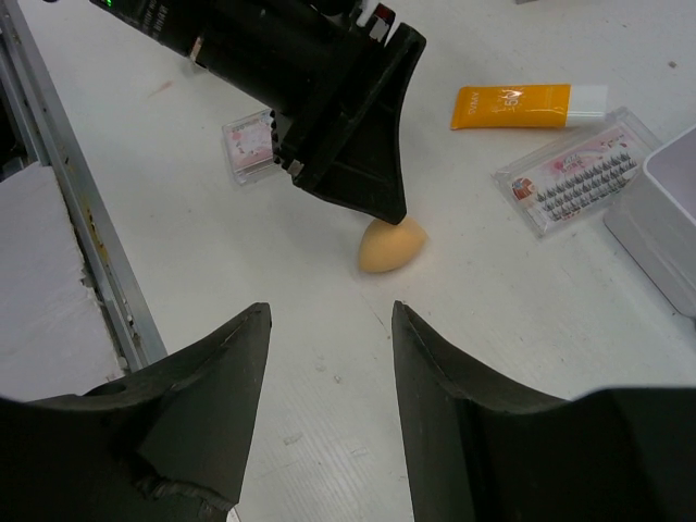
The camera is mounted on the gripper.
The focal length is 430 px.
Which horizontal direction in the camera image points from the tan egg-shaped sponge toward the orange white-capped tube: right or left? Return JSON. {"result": "right"}
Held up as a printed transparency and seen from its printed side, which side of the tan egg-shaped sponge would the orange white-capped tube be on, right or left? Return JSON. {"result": "right"}
